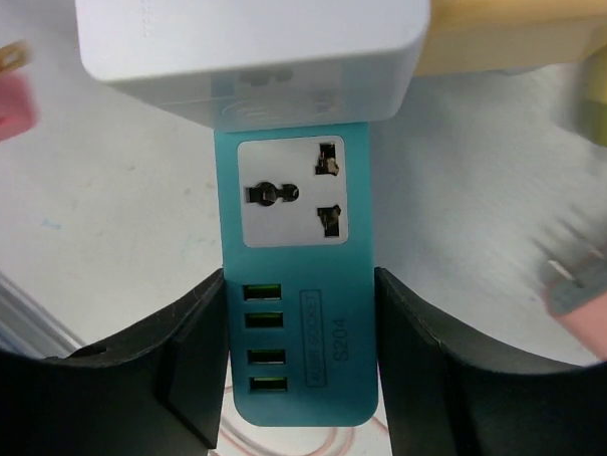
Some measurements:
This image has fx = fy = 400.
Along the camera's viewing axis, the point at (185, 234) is 0.22 metres out.
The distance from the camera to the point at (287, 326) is 0.13 metres.
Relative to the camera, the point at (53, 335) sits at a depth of 0.31 metres.
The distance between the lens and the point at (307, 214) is 0.12 metres.
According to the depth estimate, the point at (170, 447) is 0.08 metres from the camera.
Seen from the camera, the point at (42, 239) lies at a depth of 0.27 metres.
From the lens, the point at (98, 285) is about 0.27 metres away.
